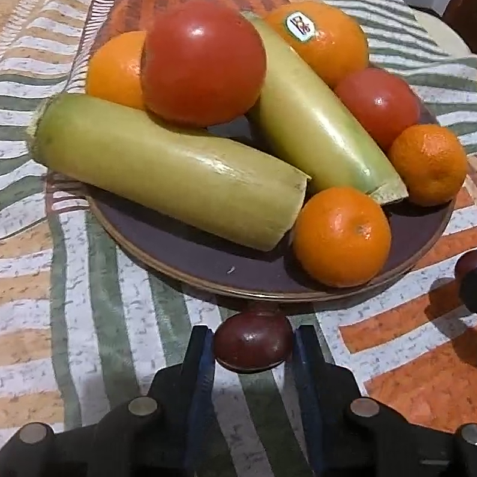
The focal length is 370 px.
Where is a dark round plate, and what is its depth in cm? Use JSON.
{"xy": [183, 253], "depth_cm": 13.7}
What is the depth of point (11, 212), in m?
0.141
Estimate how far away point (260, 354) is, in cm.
11.9
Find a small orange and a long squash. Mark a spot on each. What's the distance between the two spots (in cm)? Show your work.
Small orange: at (339, 234), depth ~ 11.4 cm
Long squash: at (216, 185), depth ~ 12.5 cm
Difference across the image ~ 4.3 cm
Depth difference = 12.5 - 11.4 = 1.1 cm
Total distance = sqrt(difference across the image**2 + depth difference**2) = sqrt(4.3**2 + 1.1**2) = 4.4 cm
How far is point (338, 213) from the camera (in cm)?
11.6
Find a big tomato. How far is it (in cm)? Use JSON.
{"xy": [203, 63], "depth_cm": 10.7}
